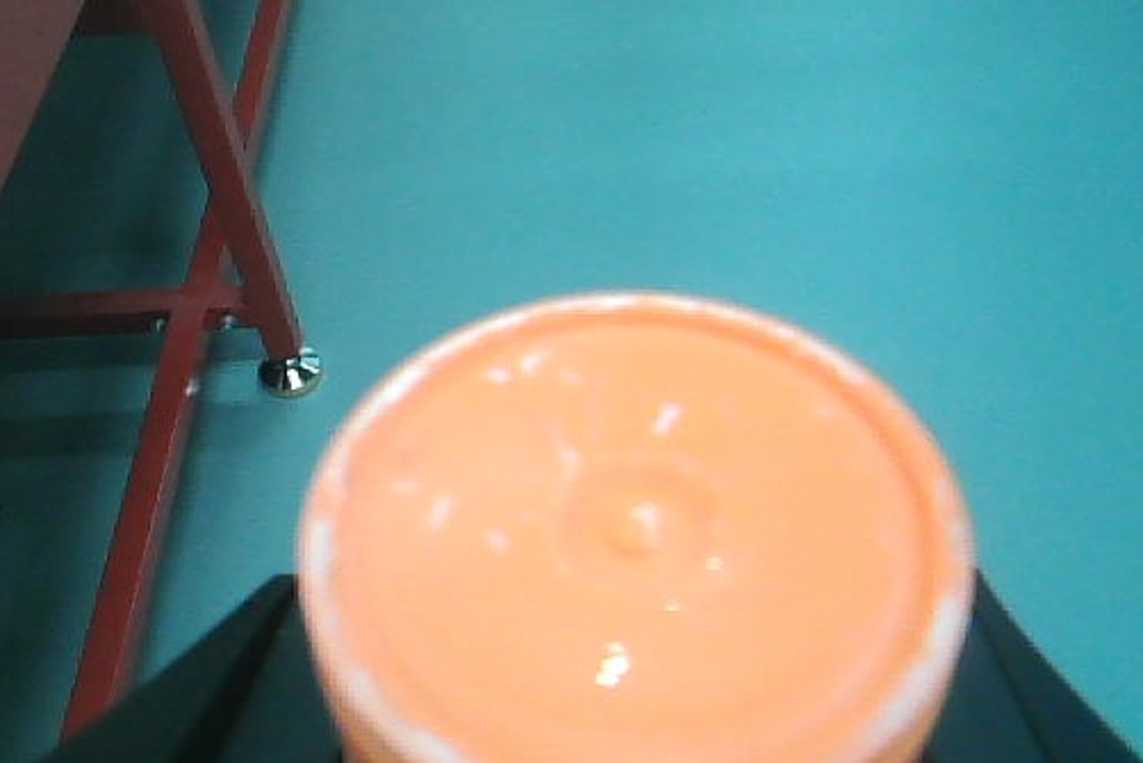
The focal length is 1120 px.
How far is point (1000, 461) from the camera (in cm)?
134.9
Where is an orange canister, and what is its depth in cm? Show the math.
Pixel: (636, 554)
Edge pixels: (303, 606), (968, 606)
Size in pixels = 968 - 303 = 665 px
Physical size: about 5.6 cm
Depth = focal length * physical size / size in pixels = 1120 * 5.6 / 665 = 9.4 cm
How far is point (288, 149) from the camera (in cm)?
182.3
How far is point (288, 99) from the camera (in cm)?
192.8
